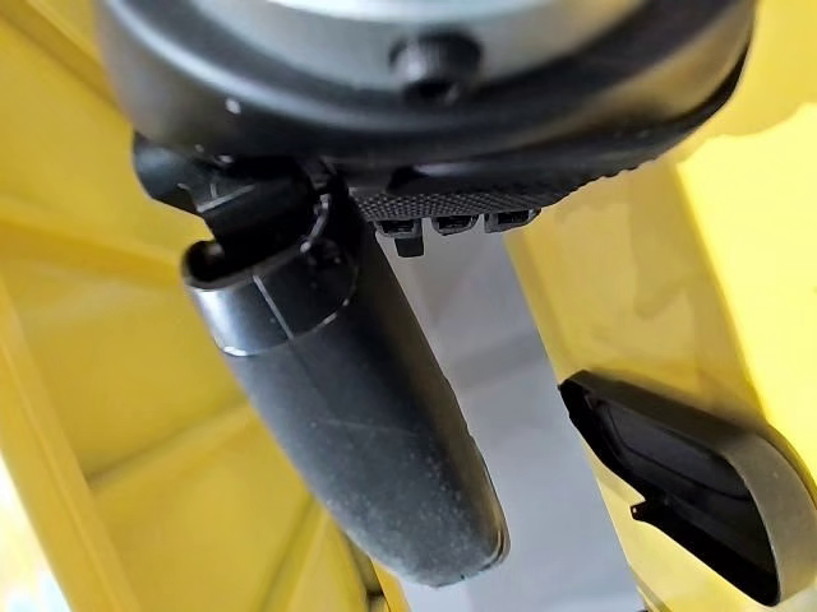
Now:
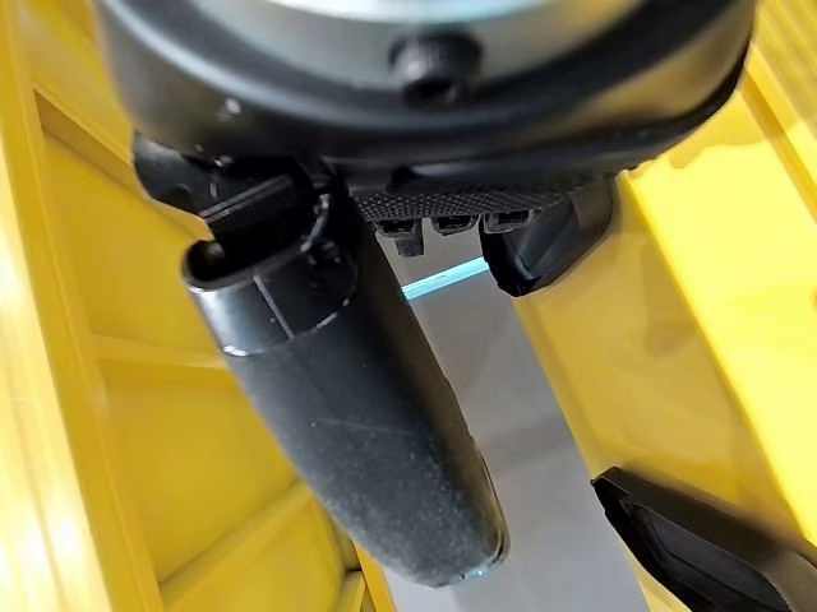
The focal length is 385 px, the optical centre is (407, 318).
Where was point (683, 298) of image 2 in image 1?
[671, 181]
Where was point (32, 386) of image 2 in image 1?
out of view
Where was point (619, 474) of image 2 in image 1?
[587, 376]
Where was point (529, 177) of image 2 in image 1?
on the gripper
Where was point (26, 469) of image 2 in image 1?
out of view
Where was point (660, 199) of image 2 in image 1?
hidden
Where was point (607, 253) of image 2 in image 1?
hidden
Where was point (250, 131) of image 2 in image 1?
on the gripper
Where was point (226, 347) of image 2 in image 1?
on the gripper
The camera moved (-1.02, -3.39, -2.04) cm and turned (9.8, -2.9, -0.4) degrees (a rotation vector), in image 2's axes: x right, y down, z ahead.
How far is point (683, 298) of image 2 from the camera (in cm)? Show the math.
Match in image 1: (671, 181)
Lens distortion: small
Without the rotation = (671, 181) rotated by (-9.8, 2.9, 0.4) degrees = (689, 250)
Parallax in y = 250 − 298 = -48 px
Pixels from centre = 250 − 318 = -68 px
Depth = (focal length × move down − pixels from centre × move ahead) ÷ parallax = (385 × (-3.39) − (-68) × (-2.04)) ÷ (-48) = (-1305.15 − 138.72) ÷ (-48) = -1443.87 ÷ (-48) = 30.1 cm
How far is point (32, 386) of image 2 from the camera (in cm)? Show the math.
Match in image 1: out of view, so can't triangulate
Depth by eye ≈ 17.8 cm
